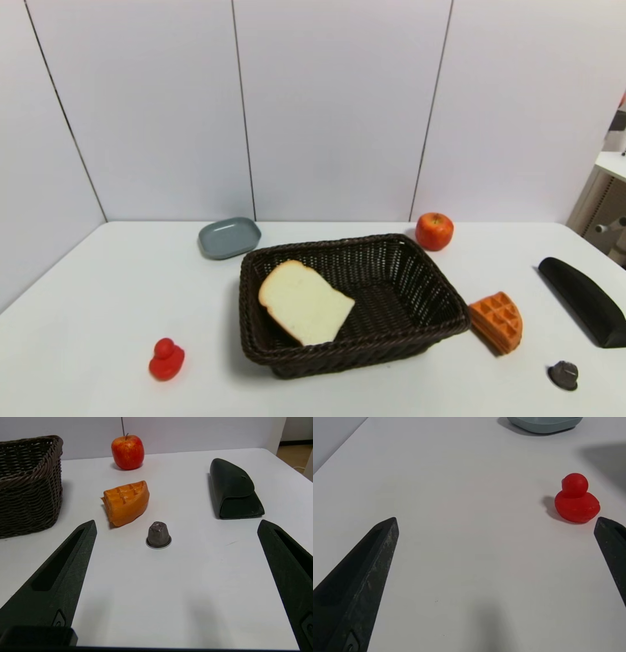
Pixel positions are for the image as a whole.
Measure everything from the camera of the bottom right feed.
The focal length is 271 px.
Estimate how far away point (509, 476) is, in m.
0.38
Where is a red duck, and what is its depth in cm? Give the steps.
Pixel: (576, 499)
Opposite edges: (563, 478), (586, 522)
Apparent size = √((586 − 563)² + (522 − 478)²) = 50 px
Actual size ≈ 5.4 cm
Distance = focal length × actual size / apparent size = 271 × 5.4 / 50 = 29.3 cm
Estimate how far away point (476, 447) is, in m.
0.45
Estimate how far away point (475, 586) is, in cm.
24.2
